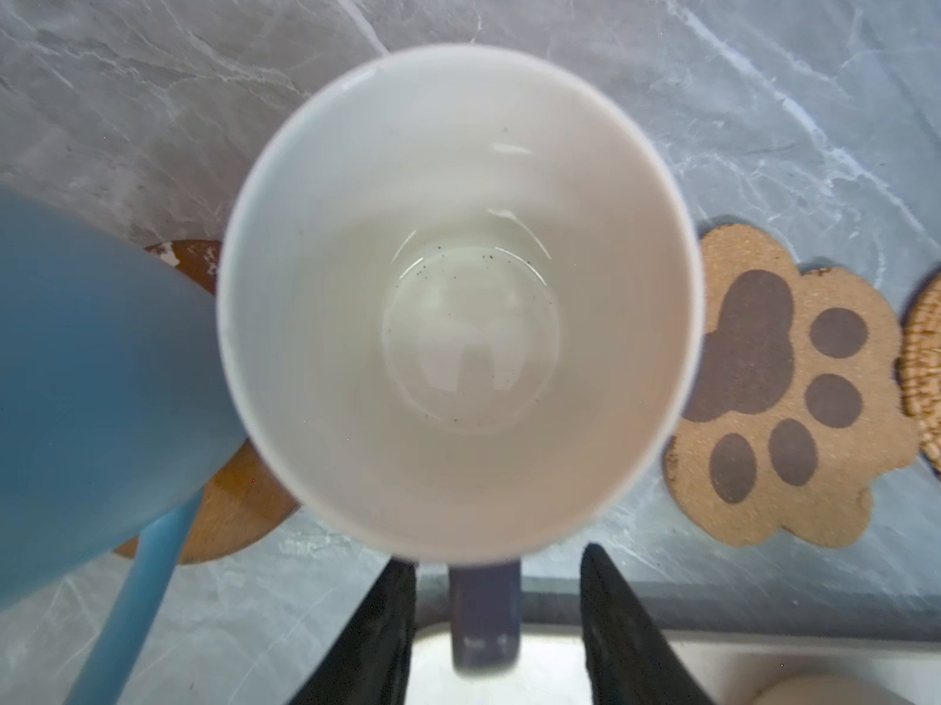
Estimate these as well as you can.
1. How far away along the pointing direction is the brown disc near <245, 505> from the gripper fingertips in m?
0.045 m.
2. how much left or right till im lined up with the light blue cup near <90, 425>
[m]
0.069 m left.
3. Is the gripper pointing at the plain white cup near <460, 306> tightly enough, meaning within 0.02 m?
No.
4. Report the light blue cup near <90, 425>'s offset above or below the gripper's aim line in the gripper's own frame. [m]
0.045 m up.
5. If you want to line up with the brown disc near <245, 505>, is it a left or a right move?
Left.
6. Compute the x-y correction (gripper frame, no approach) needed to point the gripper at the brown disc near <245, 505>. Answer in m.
0.090 m left and 0.027 m down.
